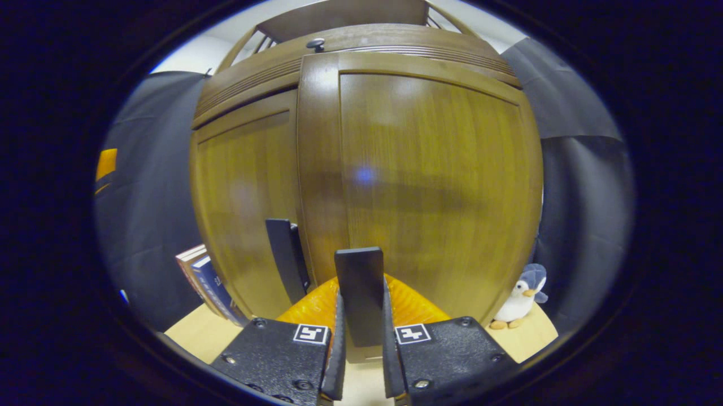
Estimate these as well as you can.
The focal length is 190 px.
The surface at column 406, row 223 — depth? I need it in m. 0.159 m
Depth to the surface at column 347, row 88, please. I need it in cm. 12.2 cm
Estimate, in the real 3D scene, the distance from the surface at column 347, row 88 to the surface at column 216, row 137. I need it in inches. 8.2 in
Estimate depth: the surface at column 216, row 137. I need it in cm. 18.0 cm
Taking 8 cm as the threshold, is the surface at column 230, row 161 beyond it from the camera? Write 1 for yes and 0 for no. 1
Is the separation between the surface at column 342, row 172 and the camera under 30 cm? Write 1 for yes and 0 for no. 1
